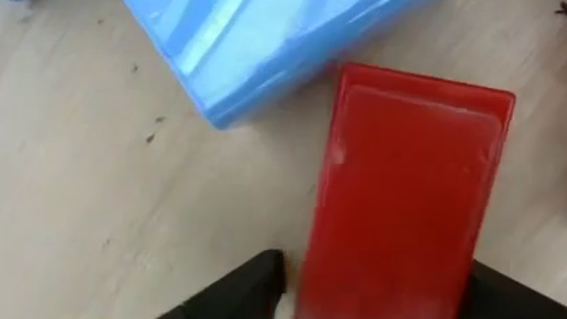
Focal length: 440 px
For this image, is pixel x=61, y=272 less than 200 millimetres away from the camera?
Yep.
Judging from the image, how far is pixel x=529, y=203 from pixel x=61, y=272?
I'd say 114 millimetres.
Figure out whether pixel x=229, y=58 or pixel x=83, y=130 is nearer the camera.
I'd say pixel x=229, y=58.
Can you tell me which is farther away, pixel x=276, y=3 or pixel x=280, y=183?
It would be pixel x=280, y=183.
